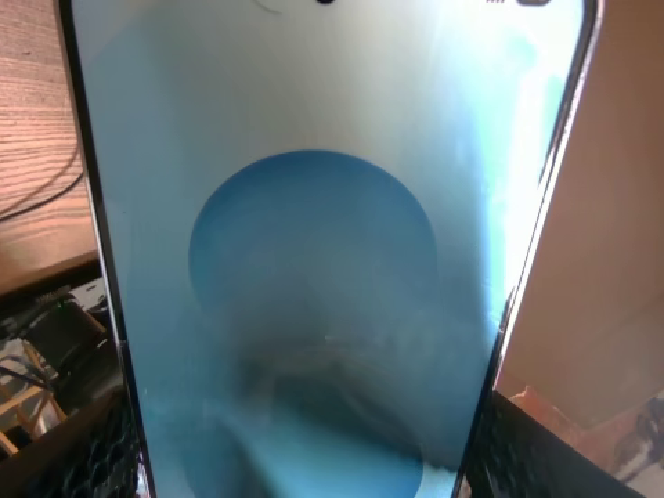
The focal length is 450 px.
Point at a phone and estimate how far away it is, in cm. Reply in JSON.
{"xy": [324, 136], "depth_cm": 6.6}
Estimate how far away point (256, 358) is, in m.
0.084
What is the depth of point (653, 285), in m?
0.718
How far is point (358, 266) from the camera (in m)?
0.075
